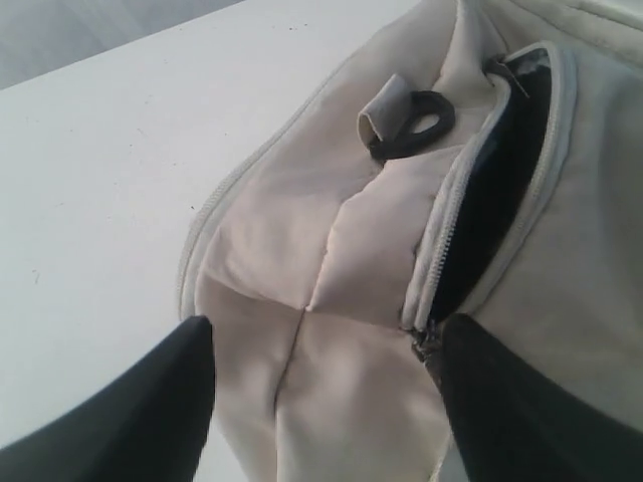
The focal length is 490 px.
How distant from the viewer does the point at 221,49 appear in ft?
1.80

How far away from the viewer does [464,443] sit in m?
0.10

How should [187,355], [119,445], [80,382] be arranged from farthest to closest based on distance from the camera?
[80,382]
[187,355]
[119,445]

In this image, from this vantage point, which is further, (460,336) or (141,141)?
(141,141)

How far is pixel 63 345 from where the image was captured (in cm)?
40.2

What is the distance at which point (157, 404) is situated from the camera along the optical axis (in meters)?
0.08

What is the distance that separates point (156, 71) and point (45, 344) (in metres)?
0.31

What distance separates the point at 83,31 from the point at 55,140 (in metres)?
0.21

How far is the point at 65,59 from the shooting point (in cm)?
70.4

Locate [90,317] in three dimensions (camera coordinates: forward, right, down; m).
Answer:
(0.410, -0.188, 0.081)

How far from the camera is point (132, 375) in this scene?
90mm

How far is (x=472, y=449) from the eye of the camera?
99 mm

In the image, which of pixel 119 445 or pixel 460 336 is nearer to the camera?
pixel 119 445

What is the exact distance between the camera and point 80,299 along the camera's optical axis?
1.386ft

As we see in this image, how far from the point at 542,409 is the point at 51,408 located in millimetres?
396

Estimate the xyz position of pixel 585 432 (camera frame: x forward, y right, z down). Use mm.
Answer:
(71, 38, 30)

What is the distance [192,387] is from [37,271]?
0.42 metres
